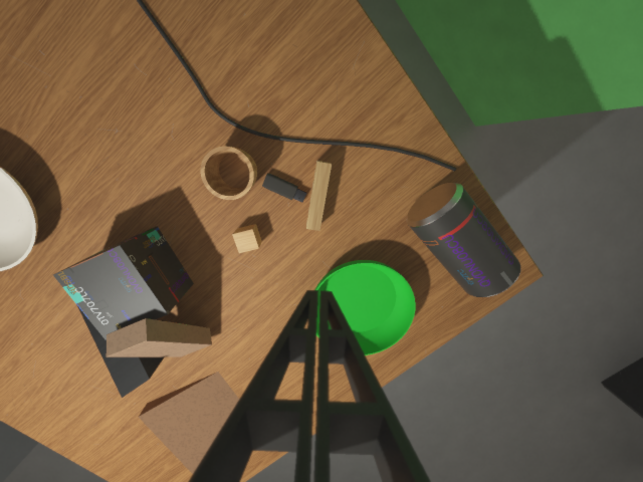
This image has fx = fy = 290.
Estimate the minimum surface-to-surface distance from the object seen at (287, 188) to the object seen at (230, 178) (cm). 0.8
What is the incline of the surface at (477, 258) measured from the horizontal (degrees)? 9
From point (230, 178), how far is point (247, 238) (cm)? 6.9
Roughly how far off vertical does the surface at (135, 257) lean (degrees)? 1
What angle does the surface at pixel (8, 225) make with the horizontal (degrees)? 0
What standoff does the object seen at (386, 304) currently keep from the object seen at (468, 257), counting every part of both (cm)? 4.2
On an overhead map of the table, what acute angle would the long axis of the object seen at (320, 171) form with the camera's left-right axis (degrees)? 80
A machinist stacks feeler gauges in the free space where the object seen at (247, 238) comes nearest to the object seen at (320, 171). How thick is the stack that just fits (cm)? 5.7
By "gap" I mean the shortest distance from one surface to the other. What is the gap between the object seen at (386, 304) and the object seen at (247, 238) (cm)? 8.0
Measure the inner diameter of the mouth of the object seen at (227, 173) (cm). 4.3
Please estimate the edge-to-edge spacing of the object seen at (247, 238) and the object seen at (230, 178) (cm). 3.8
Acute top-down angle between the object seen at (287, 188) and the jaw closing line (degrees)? 23
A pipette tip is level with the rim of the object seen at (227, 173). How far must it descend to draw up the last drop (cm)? 3.7
